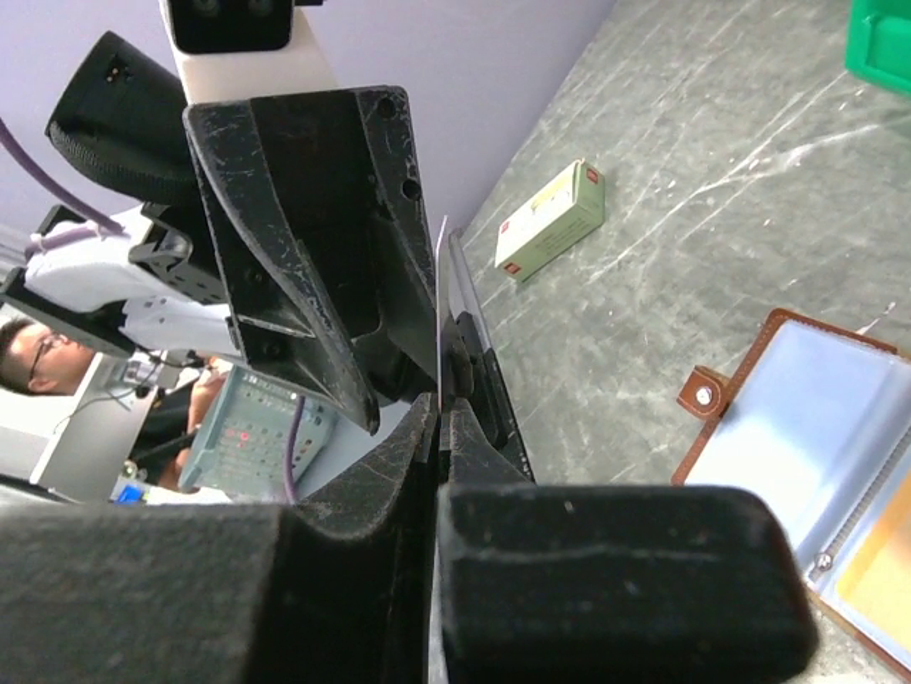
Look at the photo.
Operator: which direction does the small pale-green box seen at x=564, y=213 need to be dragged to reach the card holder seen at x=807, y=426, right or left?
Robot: Right.
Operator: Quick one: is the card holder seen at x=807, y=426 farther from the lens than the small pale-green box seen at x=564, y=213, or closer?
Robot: Closer.
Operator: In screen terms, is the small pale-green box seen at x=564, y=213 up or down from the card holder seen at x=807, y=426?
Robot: Up.
